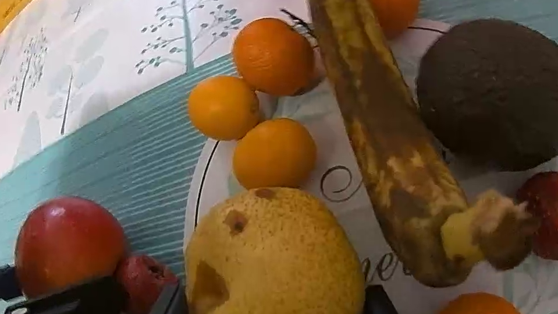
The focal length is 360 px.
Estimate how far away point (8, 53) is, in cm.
38.2
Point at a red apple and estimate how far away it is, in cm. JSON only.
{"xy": [69, 240], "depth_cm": 13.8}
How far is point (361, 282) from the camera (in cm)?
11.1
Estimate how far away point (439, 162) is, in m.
0.102
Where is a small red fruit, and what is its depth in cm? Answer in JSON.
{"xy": [554, 198], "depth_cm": 9.6}
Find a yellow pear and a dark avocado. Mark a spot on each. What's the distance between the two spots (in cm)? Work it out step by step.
Yellow pear: pixel (276, 285), depth ≈ 9.9 cm
Dark avocado: pixel (503, 95), depth ≈ 9.4 cm
Gap across the image ≈ 9.3 cm
Depth gap = 9.9 − 9.4 = 0.5 cm
Distance = √(gap across the image² + depth gap²) = √(9.3² + 0.5²) = 9.3 cm
